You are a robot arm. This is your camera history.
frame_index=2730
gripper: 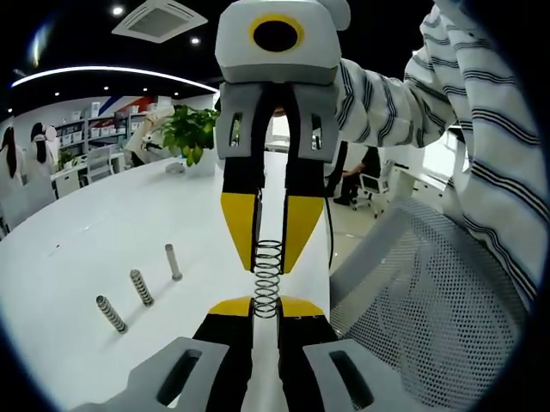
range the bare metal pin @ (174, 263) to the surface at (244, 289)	4 inches
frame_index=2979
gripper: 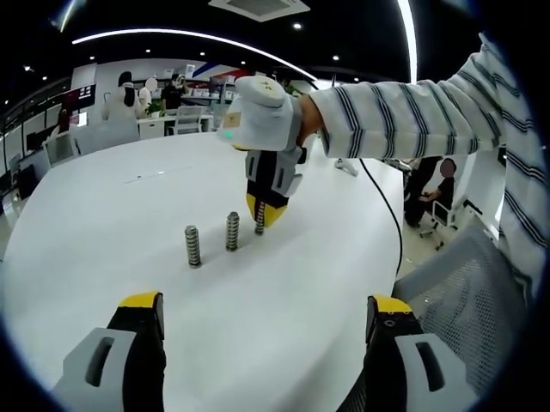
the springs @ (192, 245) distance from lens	7 inches
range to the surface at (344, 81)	167 inches
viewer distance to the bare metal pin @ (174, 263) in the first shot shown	9 inches
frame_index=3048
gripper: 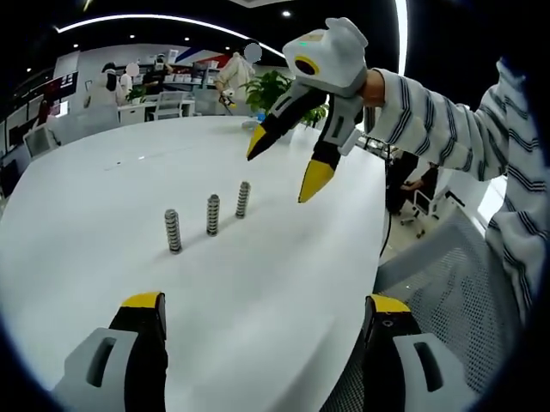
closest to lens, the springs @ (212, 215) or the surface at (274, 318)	the surface at (274, 318)
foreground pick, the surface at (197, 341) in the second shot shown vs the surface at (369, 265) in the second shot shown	the surface at (197, 341) in the second shot shown
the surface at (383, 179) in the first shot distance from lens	92 inches
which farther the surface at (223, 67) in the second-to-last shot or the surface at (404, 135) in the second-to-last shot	the surface at (223, 67) in the second-to-last shot
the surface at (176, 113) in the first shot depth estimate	25 inches
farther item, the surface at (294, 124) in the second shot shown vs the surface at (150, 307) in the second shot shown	the surface at (294, 124) in the second shot shown
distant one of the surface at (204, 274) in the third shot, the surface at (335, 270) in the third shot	the surface at (335, 270) in the third shot
